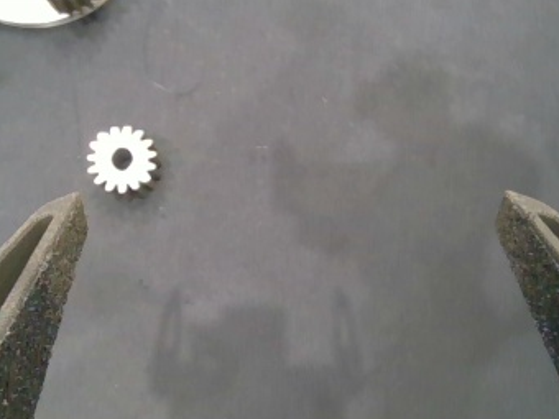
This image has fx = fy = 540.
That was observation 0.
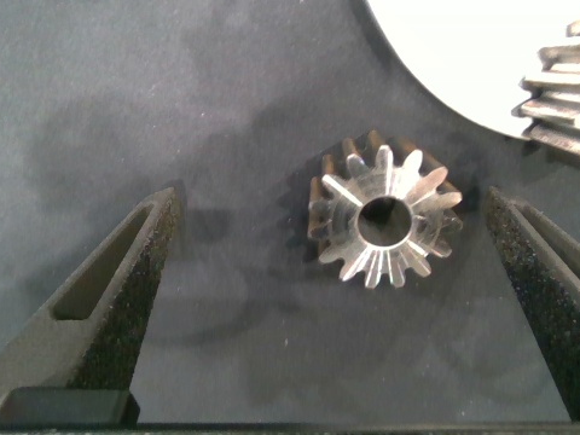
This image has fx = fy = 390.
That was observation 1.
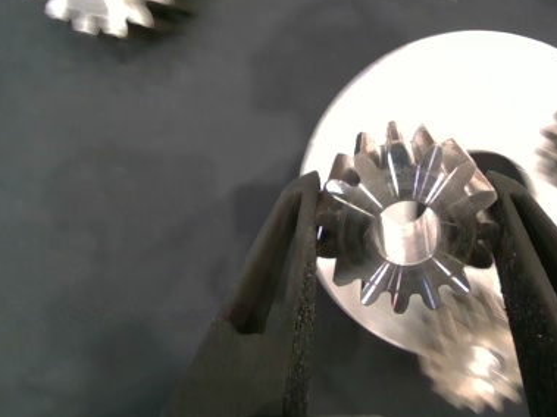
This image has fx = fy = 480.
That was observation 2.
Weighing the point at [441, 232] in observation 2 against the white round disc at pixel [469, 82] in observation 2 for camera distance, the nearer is the point at [441, 232] in observation 2.
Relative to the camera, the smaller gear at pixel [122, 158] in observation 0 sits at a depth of 33.8 centimeters.
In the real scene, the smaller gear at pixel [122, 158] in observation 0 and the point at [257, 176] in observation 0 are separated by 8.8 centimeters, point to point.
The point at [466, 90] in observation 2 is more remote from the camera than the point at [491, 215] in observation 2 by 7.6 centimeters.
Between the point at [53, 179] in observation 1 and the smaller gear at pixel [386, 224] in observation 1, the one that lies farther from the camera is the point at [53, 179] in observation 1.
